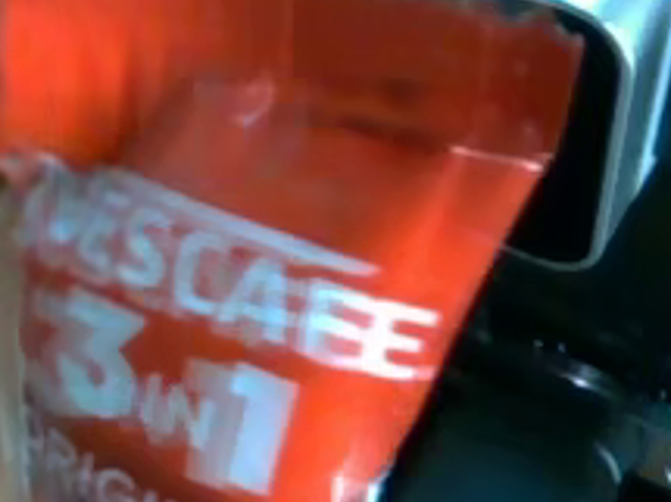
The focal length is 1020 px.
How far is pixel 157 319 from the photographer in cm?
7.0

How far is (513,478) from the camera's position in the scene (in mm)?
128

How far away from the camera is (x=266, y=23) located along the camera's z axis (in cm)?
6.8

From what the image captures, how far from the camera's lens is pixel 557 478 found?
0.129m

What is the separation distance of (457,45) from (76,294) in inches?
1.21

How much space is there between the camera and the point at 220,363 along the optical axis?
0.070m

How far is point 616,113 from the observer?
10.2 cm

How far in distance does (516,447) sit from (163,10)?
0.082m

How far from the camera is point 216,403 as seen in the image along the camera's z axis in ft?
0.231

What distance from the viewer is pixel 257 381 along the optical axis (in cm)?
7.0

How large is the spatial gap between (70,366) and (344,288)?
21 mm

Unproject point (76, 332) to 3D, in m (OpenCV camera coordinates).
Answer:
(-0.019, 0.006, 0.071)

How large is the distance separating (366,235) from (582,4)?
37mm

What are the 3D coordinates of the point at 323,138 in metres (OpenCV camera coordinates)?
(-0.001, -0.007, 0.068)

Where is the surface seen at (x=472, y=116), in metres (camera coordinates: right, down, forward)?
(0.008, -0.009, 0.068)

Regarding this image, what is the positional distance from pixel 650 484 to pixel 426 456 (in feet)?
0.111

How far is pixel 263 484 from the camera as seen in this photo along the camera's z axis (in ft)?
0.236
